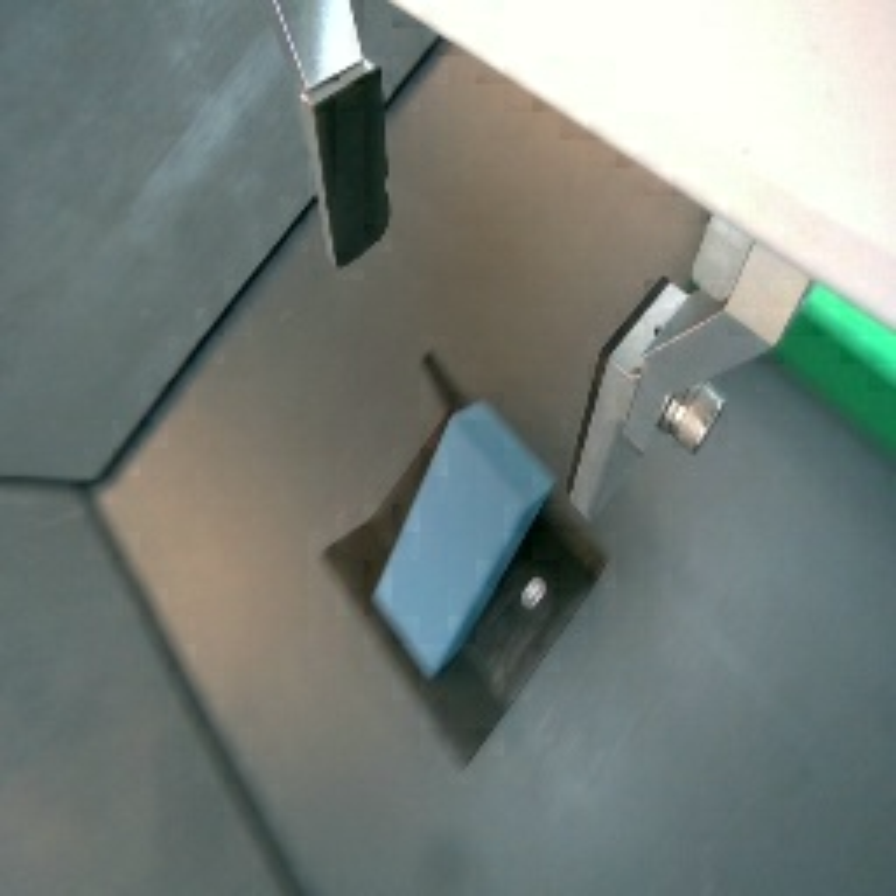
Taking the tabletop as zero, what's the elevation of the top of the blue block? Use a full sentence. The top of the blue block is 9.1 cm above the tabletop.
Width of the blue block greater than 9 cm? No
